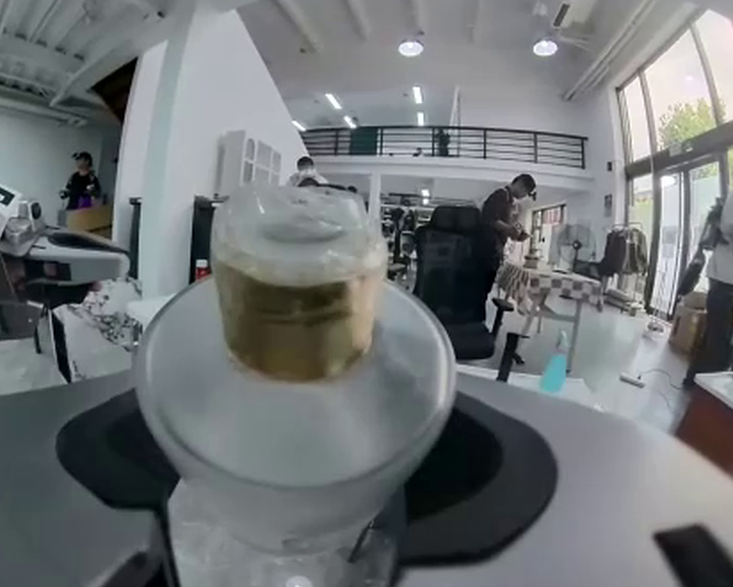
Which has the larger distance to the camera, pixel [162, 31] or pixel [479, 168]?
pixel [479, 168]
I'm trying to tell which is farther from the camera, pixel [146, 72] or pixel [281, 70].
pixel [281, 70]
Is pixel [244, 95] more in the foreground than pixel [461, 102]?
Yes.
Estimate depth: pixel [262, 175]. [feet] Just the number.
9.5
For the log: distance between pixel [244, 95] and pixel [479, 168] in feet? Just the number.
17.8
